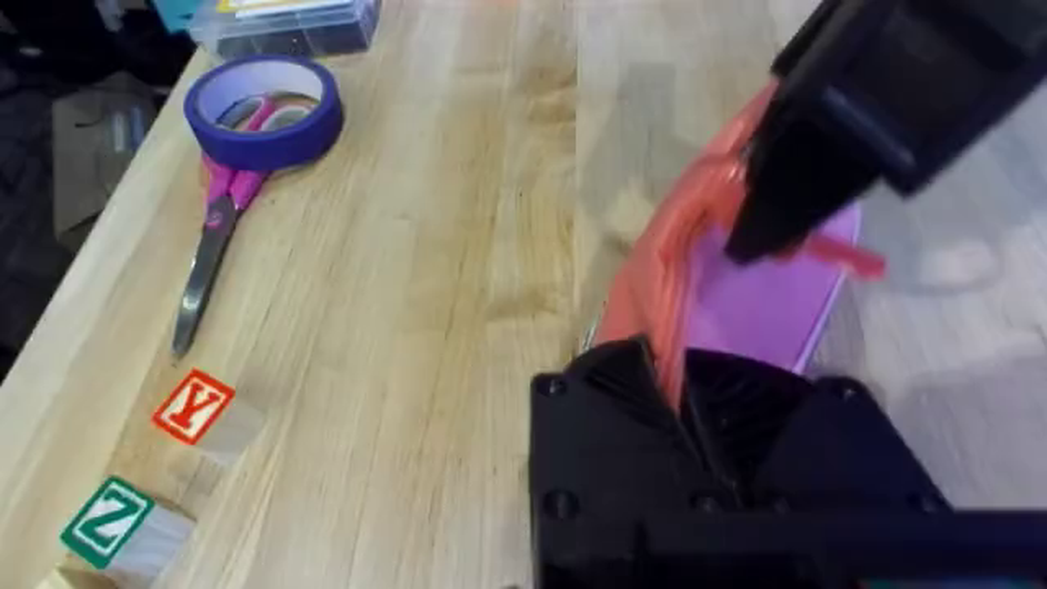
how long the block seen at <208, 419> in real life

Maybe 0.041 m.

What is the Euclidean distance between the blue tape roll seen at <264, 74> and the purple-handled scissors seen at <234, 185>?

Straight line: 0.095 m.

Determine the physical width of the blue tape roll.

0.092 m wide.

